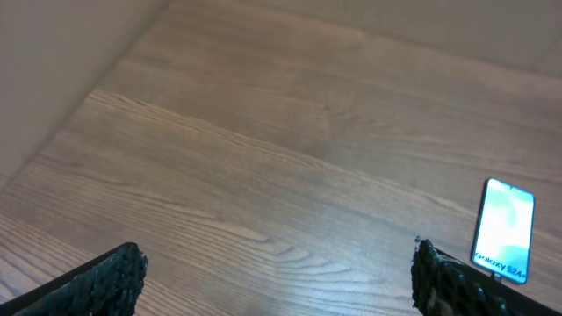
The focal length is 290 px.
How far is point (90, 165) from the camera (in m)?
0.52
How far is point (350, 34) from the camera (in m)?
0.68
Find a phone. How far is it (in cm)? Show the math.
Pixel: (504, 231)
Endpoints: (478, 226), (531, 235)
Span in the image = √((531 − 478)² + (235 − 226)²) = 54 px
Actual span ≈ 8.2 cm
Distance = focal length × actual span / span in the image = 290 × 8.2 / 54 = 44.0 cm
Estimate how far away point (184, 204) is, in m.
0.48
